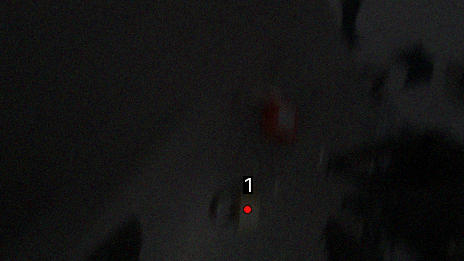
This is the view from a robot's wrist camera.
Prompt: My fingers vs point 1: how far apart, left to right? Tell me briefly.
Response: It comes to 1.9 centimetres right.

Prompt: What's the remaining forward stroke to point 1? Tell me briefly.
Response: Still 7.6 centimetres.

